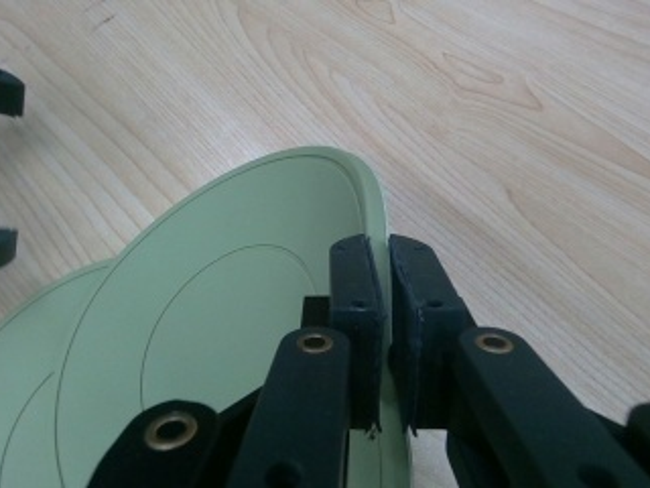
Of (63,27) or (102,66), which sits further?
(63,27)

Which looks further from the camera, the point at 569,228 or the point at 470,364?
the point at 569,228

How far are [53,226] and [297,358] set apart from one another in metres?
0.207

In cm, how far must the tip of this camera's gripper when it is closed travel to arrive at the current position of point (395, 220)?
9.2

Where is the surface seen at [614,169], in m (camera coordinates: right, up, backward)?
(0.132, 0.034, -0.196)

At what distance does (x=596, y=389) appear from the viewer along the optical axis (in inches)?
6.29

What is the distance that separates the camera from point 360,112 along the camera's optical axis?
229 millimetres

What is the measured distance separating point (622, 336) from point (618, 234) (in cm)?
4.4

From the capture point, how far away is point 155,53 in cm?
26.9

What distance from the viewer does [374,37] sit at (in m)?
0.251

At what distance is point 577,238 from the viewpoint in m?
0.185

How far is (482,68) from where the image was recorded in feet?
0.757

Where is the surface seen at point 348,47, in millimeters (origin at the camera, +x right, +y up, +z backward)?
(13, 111, -250)

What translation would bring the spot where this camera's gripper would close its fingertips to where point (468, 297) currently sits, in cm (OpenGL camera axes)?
(4.7, -1.6, -6.9)

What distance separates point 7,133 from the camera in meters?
0.257

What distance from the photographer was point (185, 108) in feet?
0.808

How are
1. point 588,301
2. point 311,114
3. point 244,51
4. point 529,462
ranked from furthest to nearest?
1. point 244,51
2. point 311,114
3. point 588,301
4. point 529,462

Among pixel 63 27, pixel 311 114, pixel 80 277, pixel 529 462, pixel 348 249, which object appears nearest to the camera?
pixel 529 462

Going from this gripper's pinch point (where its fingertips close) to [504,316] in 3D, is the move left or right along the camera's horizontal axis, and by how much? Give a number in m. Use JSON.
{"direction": "right", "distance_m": 0.060}

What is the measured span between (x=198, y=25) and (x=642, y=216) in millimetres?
264

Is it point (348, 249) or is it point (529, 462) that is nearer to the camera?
point (529, 462)

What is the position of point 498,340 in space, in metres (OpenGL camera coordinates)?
(0.029, -0.016, -0.072)

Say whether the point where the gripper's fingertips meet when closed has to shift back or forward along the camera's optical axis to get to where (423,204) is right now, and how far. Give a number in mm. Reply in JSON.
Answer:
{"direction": "forward", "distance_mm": 90}

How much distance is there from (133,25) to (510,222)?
0.848 feet

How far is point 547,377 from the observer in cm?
6.2
